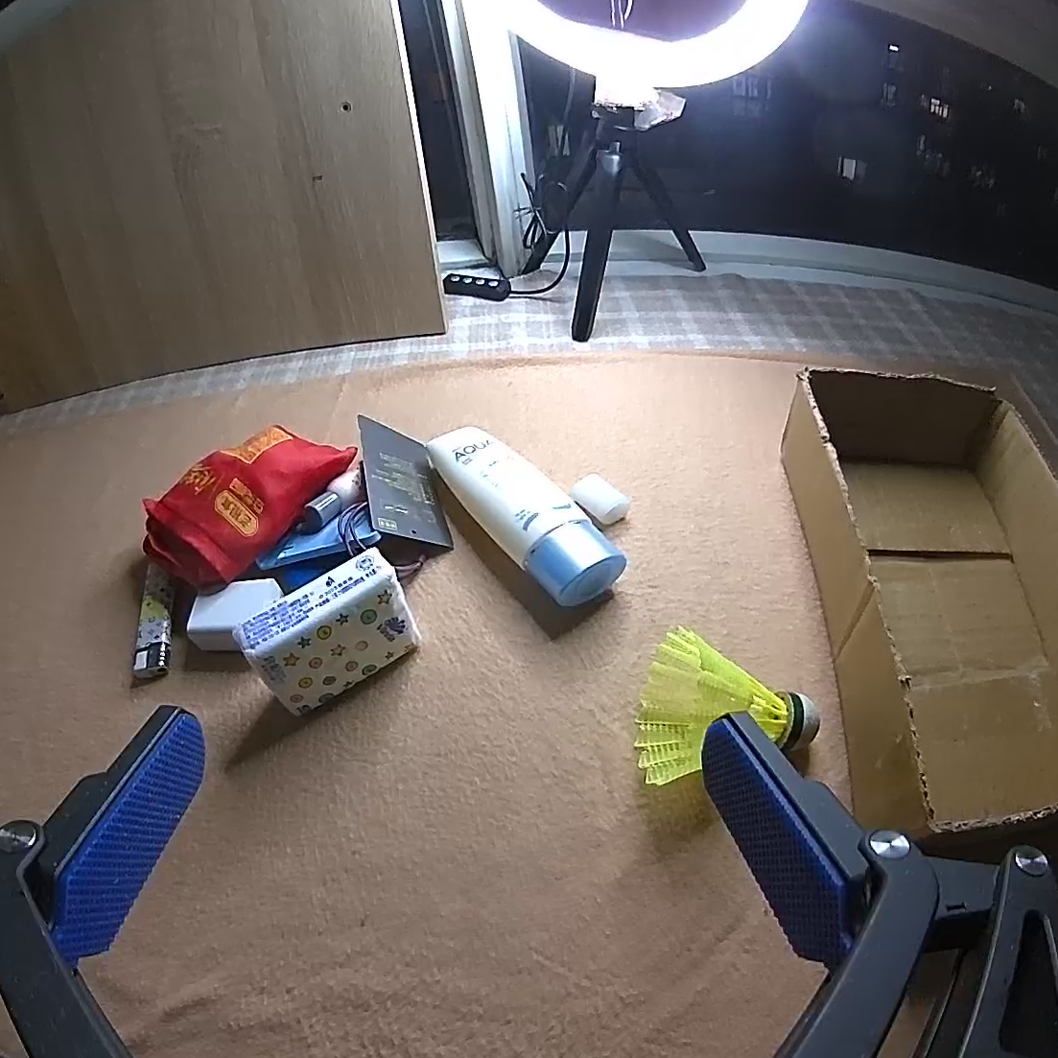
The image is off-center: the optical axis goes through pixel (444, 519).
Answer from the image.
Input: Can you work out the 3D position of the white sunscreen tube relative to the camera? Please use x right, y down, z forward and give the numbers in mm.
Output: [44, -7, 288]
